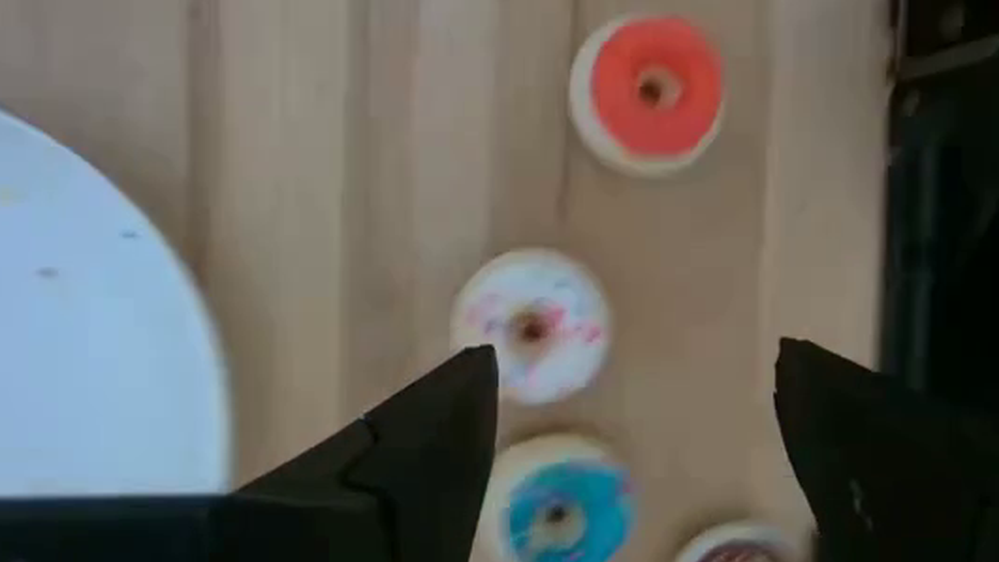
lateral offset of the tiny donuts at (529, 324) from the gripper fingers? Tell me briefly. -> I'd say 1.0 inches left.
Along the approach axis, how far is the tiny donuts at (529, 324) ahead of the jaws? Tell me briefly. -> About 3.3 inches.
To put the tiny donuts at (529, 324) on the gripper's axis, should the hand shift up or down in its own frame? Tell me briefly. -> Go down.
